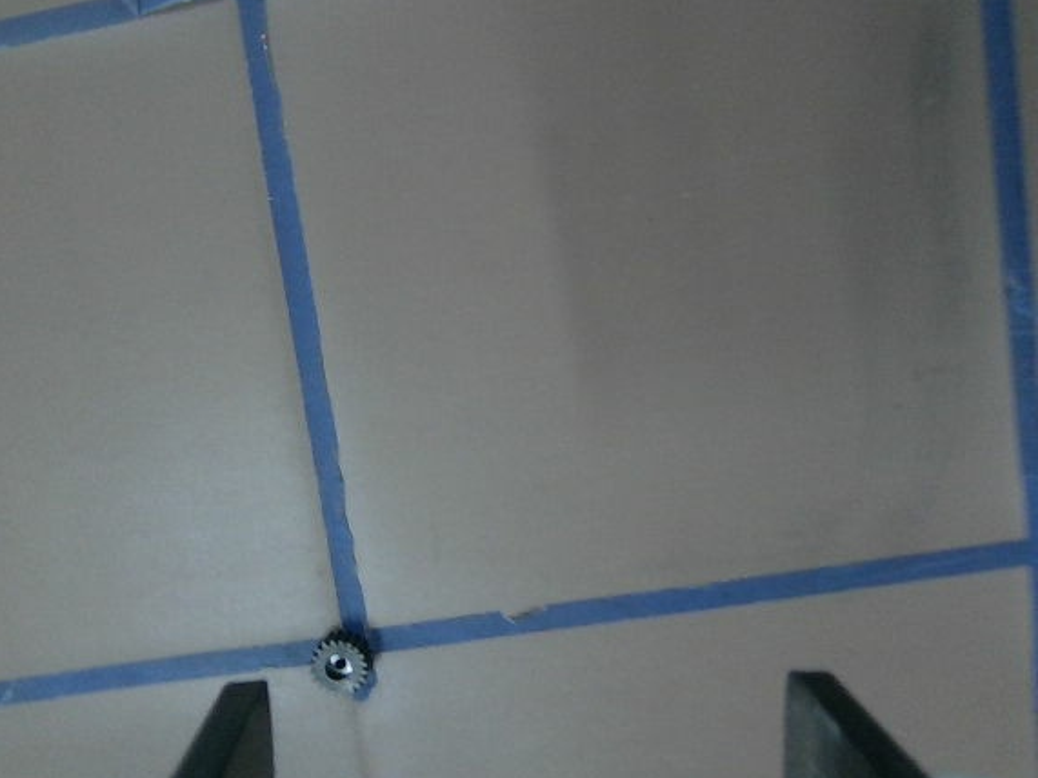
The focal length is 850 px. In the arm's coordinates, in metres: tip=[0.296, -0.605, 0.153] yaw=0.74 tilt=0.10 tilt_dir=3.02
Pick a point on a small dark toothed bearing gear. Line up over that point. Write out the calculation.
Small dark toothed bearing gear: at (340, 664)
Spot straight below the gripper: (521, 536)
Error right in the picture: about -0.068 m
Error up in the picture: about -0.048 m
Picture right, in the arm's axes = (cos(yaw), sin(yaw)) = (cos(0.74), sin(0.74)) = (0.738, 0.674)
Picture up, in the arm's axes = (-sin(yaw), cos(yaw)) = (-0.674, 0.738)
Move = error right * picture right + error up * picture up = -0.068 * (0.738, 0.674) + (-0.048) * (-0.674, 0.738) = (-0.018, -0.081) m
Target = tip + move = (0.296, -0.605) + (-0.018, -0.081) = (0.278, -0.686) m
Distance to move = sqrt((-0.018)^2 + (-0.081)^2) = 0.083 m
Lined up before moving (within 0.02 m)? 0.083 >= 0.02, so no
